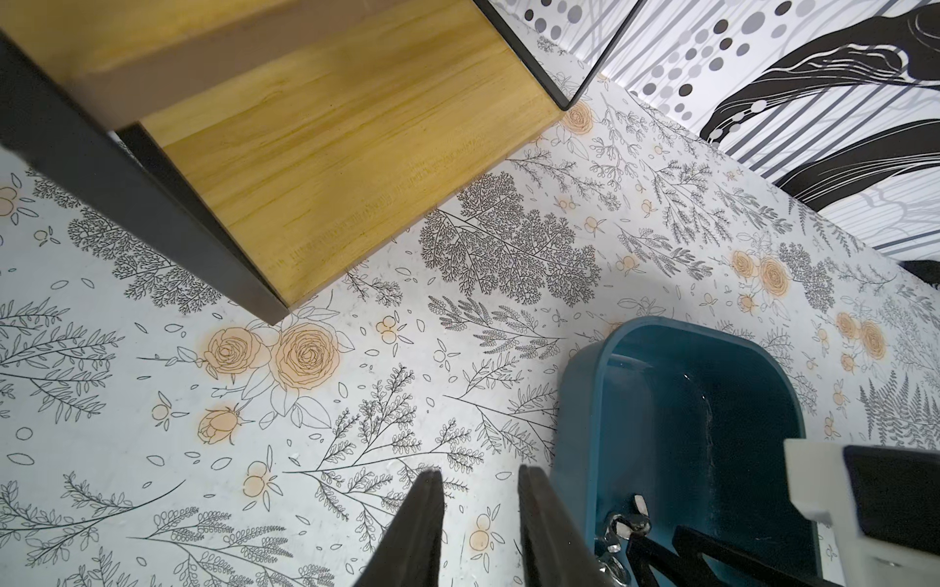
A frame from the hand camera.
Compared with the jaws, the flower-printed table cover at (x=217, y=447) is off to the left.
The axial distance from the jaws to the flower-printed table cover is 6.6cm.
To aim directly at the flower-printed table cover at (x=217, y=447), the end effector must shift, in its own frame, down.
